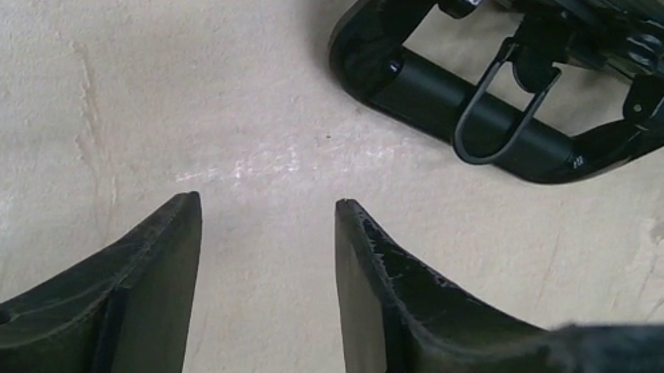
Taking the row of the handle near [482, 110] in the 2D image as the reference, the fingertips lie below it.
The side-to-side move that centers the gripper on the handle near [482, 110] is 7.7 cm right.
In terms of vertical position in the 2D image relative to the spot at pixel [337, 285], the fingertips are further up.
